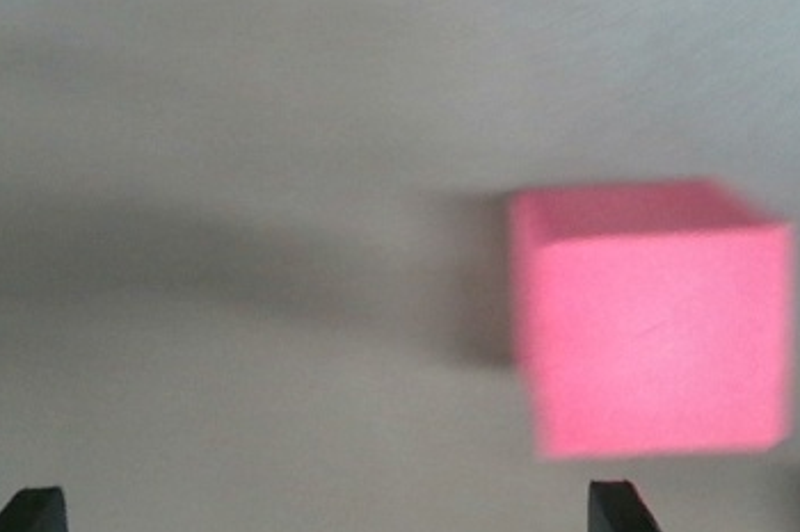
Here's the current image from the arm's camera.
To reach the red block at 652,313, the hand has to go right.
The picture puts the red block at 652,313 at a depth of two hundred twenty-four millimetres.
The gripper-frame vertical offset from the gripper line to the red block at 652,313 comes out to eighteen millimetres up.
